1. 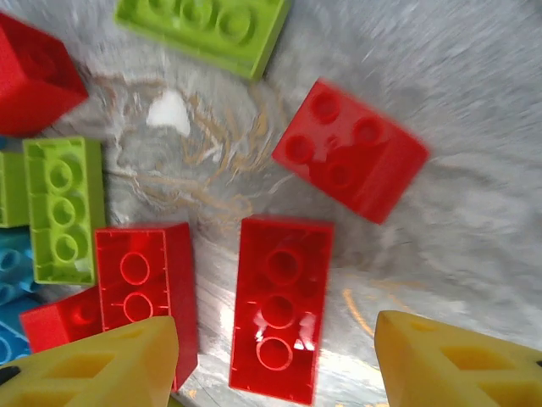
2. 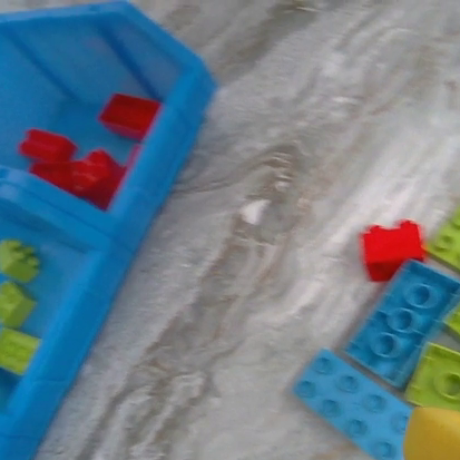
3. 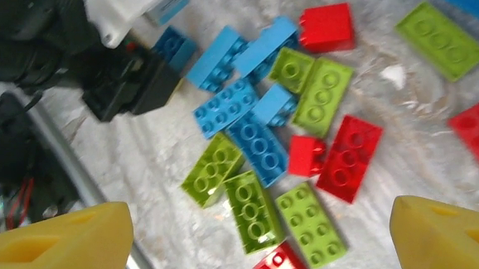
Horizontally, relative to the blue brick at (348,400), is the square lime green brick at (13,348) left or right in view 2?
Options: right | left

left

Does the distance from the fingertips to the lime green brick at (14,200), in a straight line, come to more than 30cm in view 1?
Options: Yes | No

No

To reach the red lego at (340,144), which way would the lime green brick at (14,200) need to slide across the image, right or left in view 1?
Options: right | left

right

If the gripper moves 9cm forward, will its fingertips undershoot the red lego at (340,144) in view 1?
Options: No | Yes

No

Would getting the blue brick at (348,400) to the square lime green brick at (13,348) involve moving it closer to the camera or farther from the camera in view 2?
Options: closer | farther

farther

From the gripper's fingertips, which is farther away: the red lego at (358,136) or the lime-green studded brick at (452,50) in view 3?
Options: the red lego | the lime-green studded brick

the lime-green studded brick

